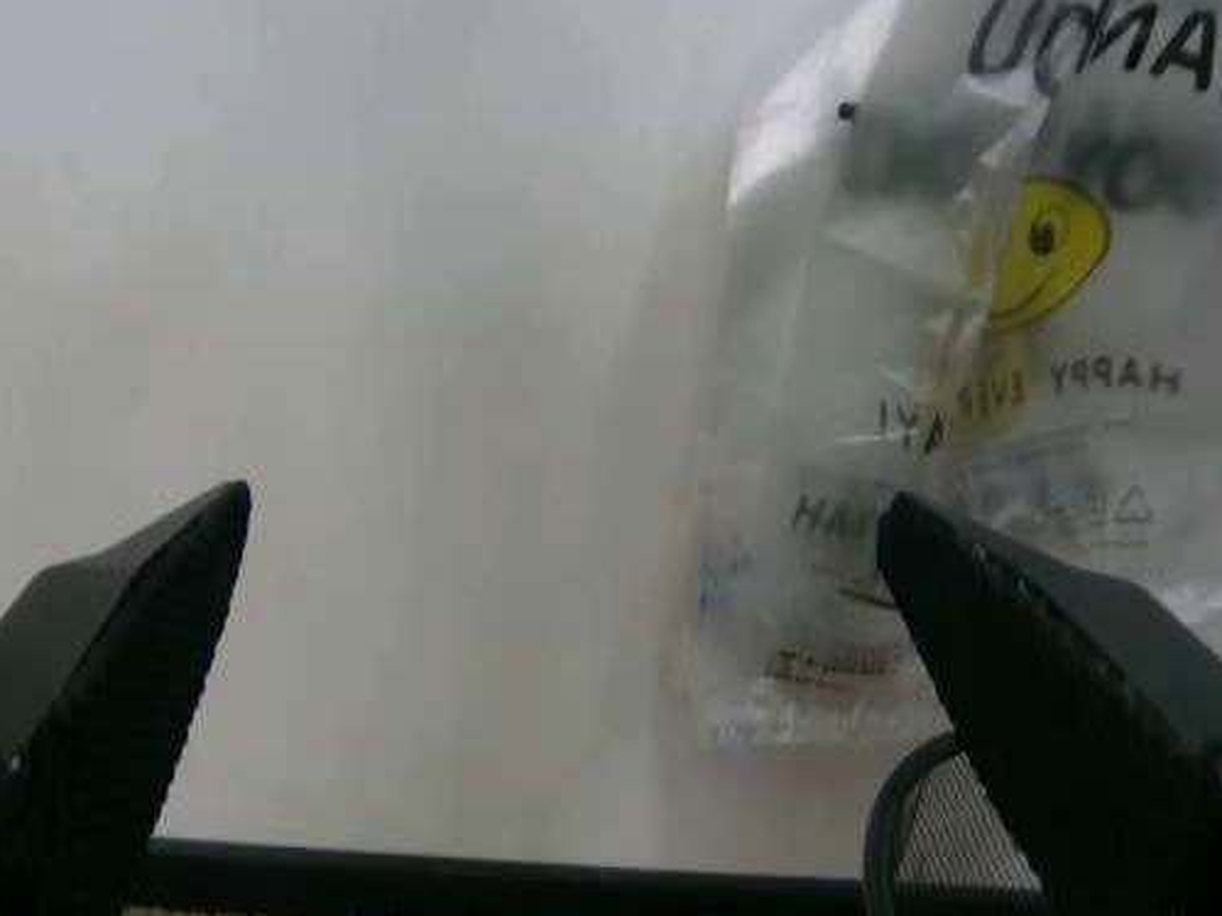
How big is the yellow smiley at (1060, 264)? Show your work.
True span ≈ 4.7 cm
Endpoints: (1007, 250), (1090, 272)
Apparent span = √((1090 - 1007)² + (272 - 250)²) = 86 px
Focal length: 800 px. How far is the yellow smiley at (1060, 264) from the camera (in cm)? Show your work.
Depth = focal length · true span / apparent span = 800 · 4.7 / 86 = 43.7 cm
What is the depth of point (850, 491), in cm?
44.7
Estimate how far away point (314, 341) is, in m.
0.48
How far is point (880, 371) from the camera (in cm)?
43.3
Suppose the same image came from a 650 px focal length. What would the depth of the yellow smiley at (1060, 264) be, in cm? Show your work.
Depth = focal length · true span / apparent span = 650 · 4.7 / 86 = 35.5 cm
